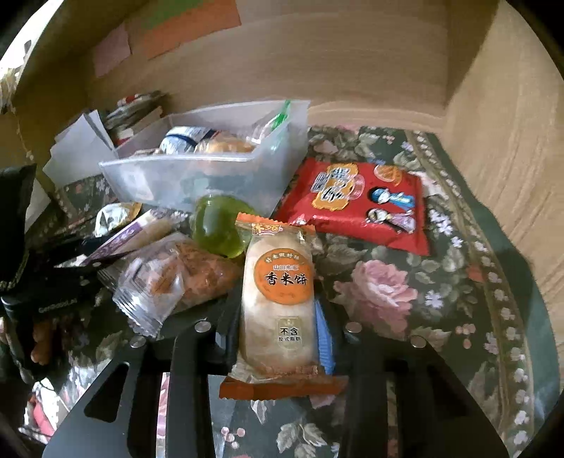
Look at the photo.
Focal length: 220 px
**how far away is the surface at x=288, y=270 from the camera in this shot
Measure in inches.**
4.2 inches.

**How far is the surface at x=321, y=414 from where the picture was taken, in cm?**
7.8 centimeters.

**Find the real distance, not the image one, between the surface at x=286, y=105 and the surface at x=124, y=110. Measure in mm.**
271 millimeters.

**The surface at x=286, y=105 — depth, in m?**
0.236 meters.

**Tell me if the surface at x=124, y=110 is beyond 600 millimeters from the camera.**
No.

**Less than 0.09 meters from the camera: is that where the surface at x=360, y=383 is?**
Yes.

